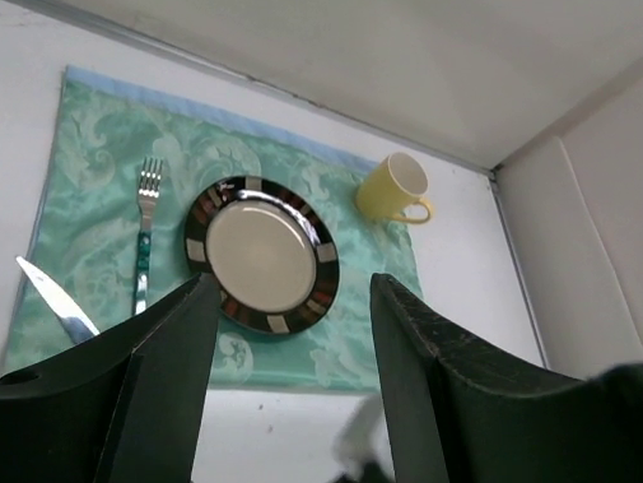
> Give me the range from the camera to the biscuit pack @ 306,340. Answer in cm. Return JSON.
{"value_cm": null}
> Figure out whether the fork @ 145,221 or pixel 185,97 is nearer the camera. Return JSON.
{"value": "fork @ 145,221"}
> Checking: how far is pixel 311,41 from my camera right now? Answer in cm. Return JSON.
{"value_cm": 76.9}
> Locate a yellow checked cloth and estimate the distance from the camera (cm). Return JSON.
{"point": null, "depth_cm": null}
